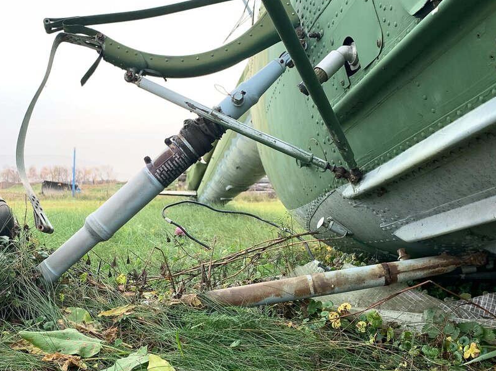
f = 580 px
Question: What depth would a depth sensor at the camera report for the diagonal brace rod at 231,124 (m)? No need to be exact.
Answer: about 1.8 m

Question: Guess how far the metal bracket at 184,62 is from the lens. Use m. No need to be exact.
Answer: about 2.0 m

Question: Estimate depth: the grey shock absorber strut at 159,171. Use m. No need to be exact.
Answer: about 1.9 m

